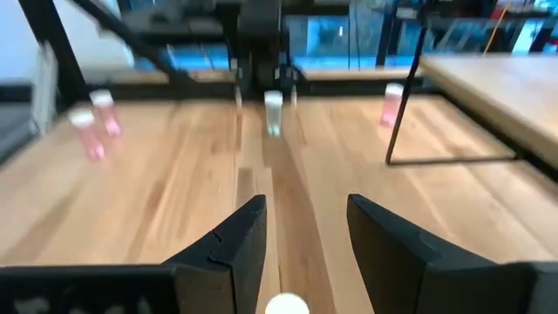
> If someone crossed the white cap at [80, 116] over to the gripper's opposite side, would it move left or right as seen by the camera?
right
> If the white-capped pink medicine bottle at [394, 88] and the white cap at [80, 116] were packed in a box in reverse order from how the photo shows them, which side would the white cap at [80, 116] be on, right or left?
right
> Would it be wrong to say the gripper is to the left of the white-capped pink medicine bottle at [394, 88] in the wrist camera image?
no
